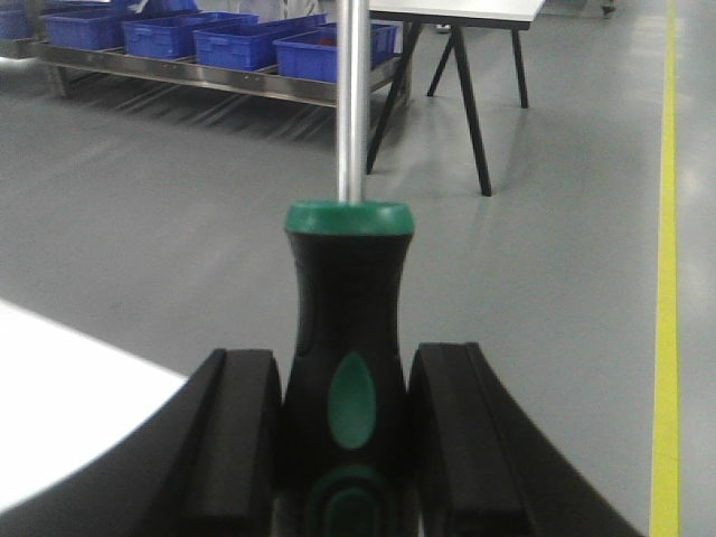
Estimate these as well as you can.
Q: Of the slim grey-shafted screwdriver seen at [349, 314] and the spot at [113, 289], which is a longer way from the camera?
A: spot at [113, 289]
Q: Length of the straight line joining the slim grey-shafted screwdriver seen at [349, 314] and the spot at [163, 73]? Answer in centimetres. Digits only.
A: 291.2
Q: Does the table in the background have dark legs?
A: Yes, it does.
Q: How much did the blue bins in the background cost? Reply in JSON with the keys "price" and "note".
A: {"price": null, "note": "The photo doesn't show what the blue bins cost, so I can't tell."}
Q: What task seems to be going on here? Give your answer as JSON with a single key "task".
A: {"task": "gripping a screwdriver by its handle, with the shaft pointing up"}
